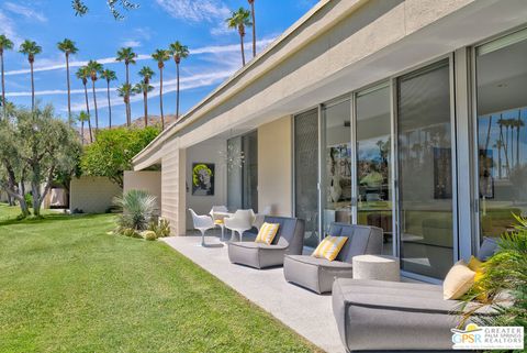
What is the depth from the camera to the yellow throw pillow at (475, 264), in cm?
363.5
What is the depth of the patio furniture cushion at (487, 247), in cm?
379.8
